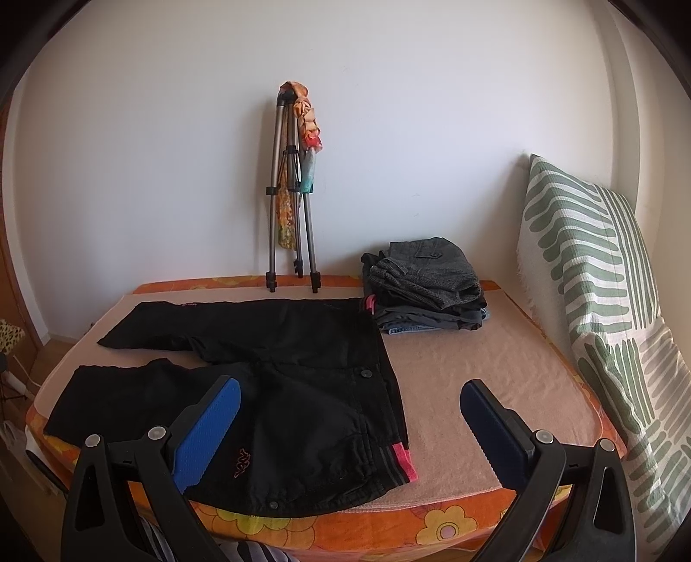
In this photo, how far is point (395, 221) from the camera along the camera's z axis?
0.670m

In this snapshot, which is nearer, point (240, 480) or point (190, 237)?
point (240, 480)

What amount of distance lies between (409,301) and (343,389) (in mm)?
204

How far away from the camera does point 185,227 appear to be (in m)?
0.657

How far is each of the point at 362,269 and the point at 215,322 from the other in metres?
0.382

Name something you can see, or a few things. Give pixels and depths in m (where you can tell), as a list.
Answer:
- pants [277,371]: 0.373 m
- folded tripod [294,194]
- green striped pillow [596,311]

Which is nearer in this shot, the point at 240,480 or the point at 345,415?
the point at 240,480

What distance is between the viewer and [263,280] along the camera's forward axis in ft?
2.326

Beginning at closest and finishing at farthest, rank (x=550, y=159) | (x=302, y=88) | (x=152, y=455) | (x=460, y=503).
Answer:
(x=152, y=455), (x=460, y=503), (x=302, y=88), (x=550, y=159)

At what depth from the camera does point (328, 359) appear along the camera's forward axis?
16.44 inches

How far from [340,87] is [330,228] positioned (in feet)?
1.221

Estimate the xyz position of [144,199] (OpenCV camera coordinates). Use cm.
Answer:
(-61.6, -30.4, 60.0)

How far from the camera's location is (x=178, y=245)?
0.683 meters

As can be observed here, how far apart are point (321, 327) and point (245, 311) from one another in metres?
0.177

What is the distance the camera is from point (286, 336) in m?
0.472

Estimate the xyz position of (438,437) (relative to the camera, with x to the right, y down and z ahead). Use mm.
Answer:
(118, 179, 300)

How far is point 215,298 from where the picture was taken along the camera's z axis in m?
0.616

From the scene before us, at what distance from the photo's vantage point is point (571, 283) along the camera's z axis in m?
0.453
